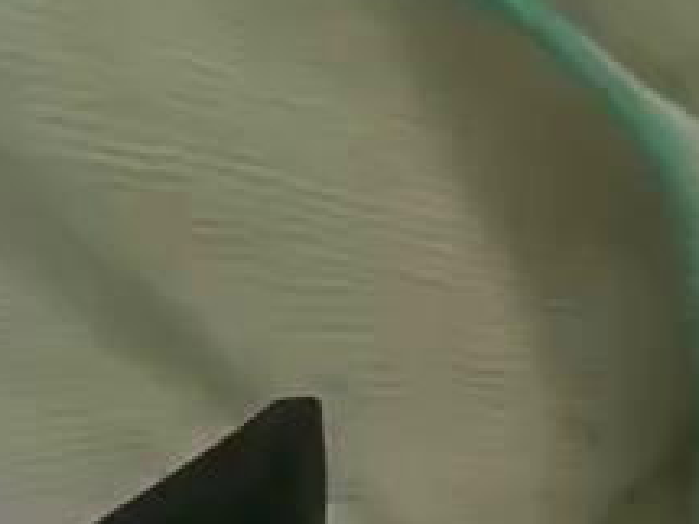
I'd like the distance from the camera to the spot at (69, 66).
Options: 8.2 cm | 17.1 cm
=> 17.1 cm
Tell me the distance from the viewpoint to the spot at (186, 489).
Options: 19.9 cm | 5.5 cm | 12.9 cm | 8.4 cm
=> 8.4 cm
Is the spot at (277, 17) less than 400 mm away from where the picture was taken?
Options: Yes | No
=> Yes
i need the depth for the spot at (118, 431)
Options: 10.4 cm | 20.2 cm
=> 20.2 cm
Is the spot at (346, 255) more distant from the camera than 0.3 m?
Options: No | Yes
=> No
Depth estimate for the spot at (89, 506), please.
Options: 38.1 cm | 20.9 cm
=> 20.9 cm
